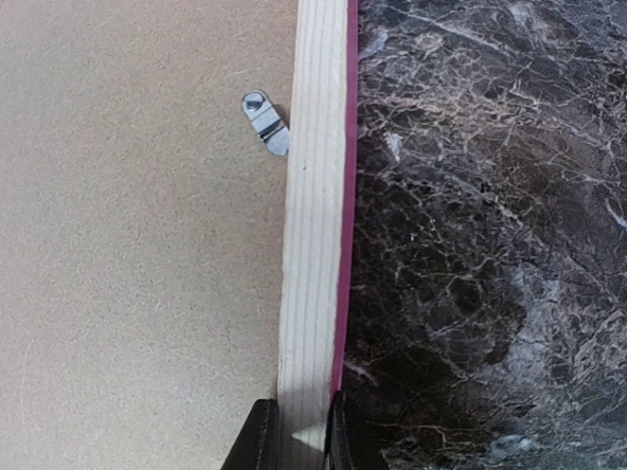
Can you tell how far the point at (x=233, y=362) is from the camera? Answer: 10.6 cm
The point at (x=89, y=32) vs the point at (x=550, y=88), which is nearer the lens? Answer: the point at (x=550, y=88)
I need to know: is the point at (x=185, y=297) over 20 cm from the camera? Answer: no
Is the point at (x=104, y=175) in front of the point at (x=477, y=89), as seen from the camera? Answer: no
i need the depth for the point at (x=394, y=411) Answer: 10.0 cm
Based on this photo, what's the distance between the point at (x=233, y=362) and the point at (x=185, y=297)? Answer: 2.5 cm
